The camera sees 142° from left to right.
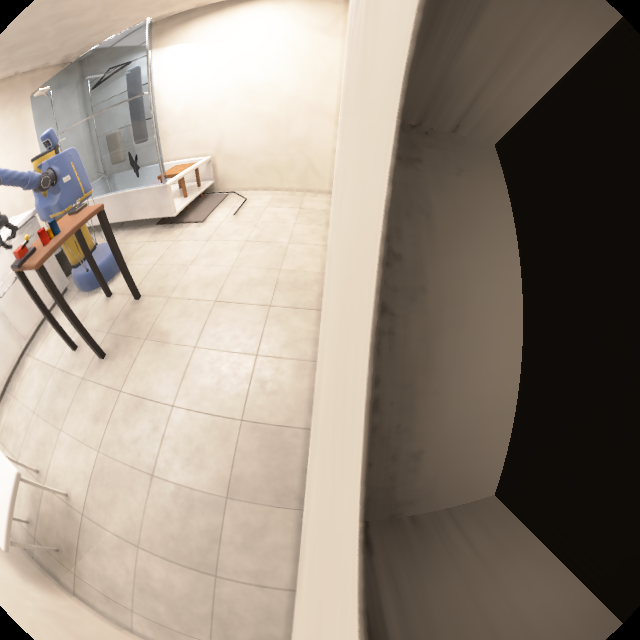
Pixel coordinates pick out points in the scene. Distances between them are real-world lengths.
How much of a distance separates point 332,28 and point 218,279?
112.52 inches

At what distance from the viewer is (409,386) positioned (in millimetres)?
138

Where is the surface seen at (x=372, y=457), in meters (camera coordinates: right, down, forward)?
(0.044, 0.115, 0.192)

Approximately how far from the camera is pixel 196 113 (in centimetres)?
215.6

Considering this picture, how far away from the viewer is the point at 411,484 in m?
0.107

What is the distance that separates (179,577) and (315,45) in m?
4.094

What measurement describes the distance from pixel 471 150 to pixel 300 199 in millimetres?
3066

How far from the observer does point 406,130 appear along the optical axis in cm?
15.7

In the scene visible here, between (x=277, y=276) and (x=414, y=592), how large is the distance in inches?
72.67

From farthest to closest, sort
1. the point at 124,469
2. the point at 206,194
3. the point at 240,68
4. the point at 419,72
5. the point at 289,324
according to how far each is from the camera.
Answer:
the point at 206,194 → the point at 240,68 → the point at 289,324 → the point at 124,469 → the point at 419,72

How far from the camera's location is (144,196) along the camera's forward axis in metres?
1.986

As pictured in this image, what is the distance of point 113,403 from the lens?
1.064 m

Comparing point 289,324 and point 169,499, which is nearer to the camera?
point 169,499

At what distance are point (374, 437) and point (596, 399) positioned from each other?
18.9 centimetres

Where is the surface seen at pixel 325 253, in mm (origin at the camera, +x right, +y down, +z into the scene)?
(45, -540, 2055)

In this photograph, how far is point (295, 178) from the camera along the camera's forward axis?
112.46 inches

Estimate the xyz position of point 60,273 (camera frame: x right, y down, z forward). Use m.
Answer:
(-2.366, -0.424, 1.478)

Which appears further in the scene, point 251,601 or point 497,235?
point 251,601

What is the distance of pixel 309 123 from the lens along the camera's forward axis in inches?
91.43

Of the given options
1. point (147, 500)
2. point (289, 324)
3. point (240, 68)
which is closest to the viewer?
point (147, 500)

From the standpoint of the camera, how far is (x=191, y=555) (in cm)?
65.7

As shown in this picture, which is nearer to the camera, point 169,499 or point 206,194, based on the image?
point 169,499

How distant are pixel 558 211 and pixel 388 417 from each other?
0.160 m
